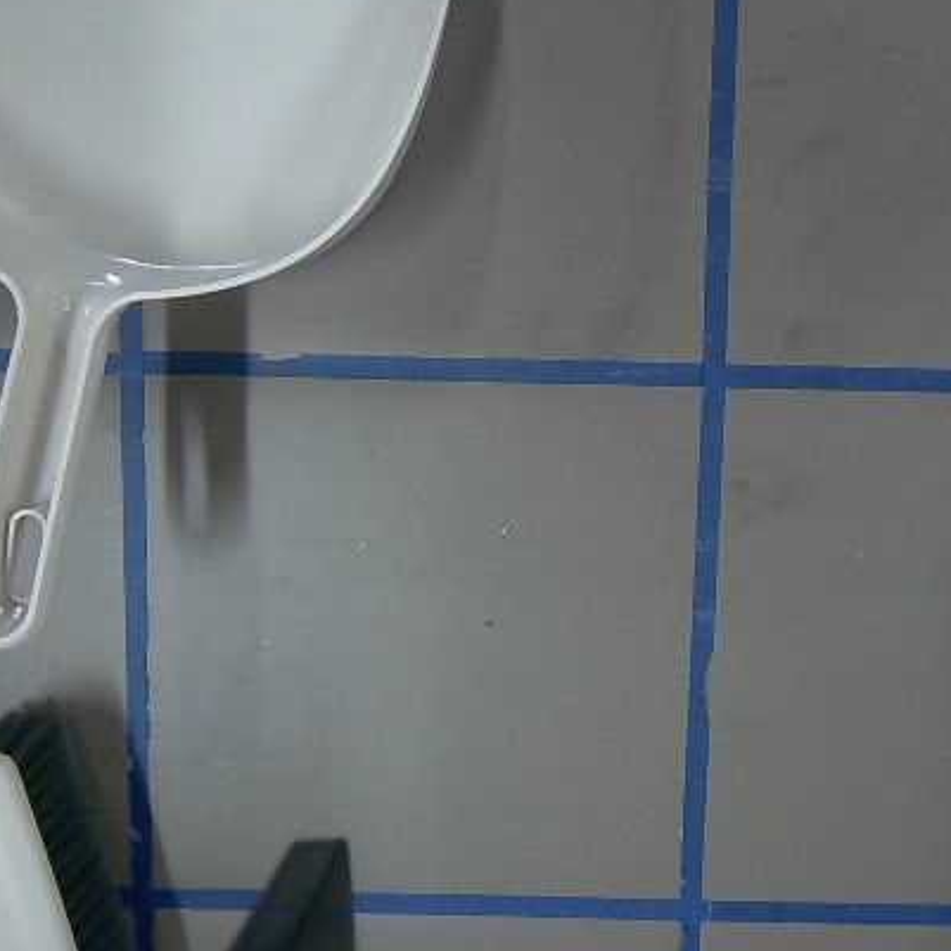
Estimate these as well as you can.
> Align with the white dustpan: left or right?
left
> From the camera, how far is the white dustpan? In millimetres, please.
445
> Q: Based on the wrist camera image, which vertical direction must the end effector shift to point directly at the white dustpan?
up
